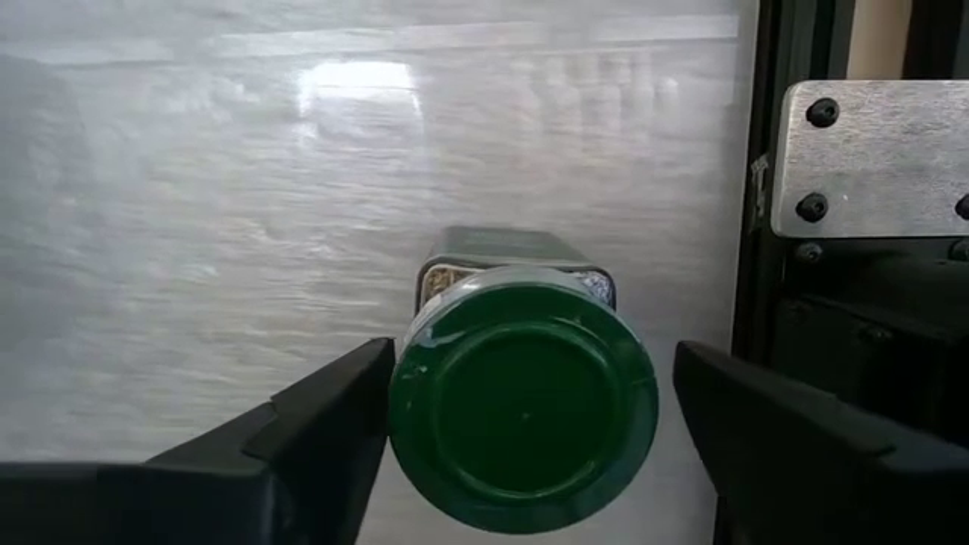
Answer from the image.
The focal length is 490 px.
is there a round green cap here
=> yes
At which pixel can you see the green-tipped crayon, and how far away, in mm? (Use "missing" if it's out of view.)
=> missing
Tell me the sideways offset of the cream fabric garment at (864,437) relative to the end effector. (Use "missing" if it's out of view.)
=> missing
